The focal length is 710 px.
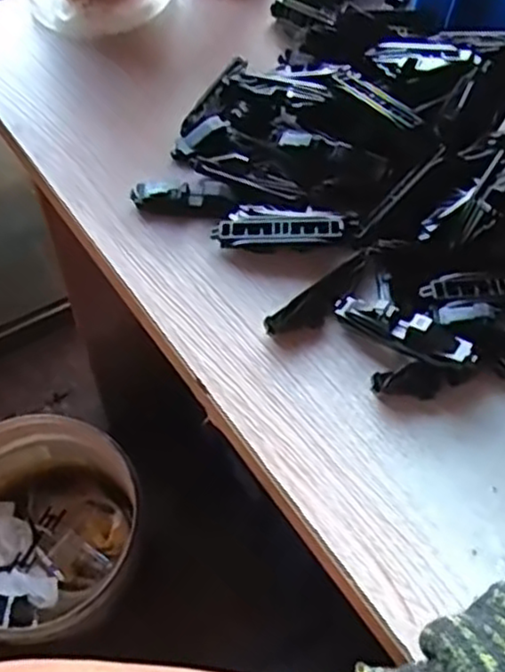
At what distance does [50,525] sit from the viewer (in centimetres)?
100.9

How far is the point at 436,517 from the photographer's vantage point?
370mm

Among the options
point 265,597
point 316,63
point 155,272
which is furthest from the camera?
point 265,597

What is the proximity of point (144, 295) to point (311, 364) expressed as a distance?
10.8cm

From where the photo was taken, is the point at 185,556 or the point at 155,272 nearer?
the point at 155,272

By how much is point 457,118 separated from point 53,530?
2.660 feet

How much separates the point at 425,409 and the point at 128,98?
320 millimetres

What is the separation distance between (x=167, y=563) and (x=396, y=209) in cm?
68.7

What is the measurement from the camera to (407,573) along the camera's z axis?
0.354 meters

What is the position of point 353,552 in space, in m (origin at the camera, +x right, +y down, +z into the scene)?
(0.050, 0.107, 0.358)

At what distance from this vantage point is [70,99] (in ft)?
1.700

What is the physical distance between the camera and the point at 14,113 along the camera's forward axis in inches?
19.73

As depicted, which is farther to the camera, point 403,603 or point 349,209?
point 349,209

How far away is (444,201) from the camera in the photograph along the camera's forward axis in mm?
424

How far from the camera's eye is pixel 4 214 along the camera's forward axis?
1.358 m

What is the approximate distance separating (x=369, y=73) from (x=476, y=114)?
8.8 cm

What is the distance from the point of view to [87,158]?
47.8cm

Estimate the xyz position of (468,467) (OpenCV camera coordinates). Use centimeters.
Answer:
(11.5, 6.9, 38.4)

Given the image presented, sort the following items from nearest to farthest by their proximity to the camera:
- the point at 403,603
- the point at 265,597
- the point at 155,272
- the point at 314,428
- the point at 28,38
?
the point at 403,603, the point at 314,428, the point at 155,272, the point at 28,38, the point at 265,597

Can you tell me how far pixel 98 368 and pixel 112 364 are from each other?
0.95 inches

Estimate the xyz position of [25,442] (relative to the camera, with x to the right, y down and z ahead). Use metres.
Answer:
(-0.306, 0.142, 0.957)

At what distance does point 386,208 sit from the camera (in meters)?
0.433

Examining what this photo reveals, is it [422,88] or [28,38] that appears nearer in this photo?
[422,88]
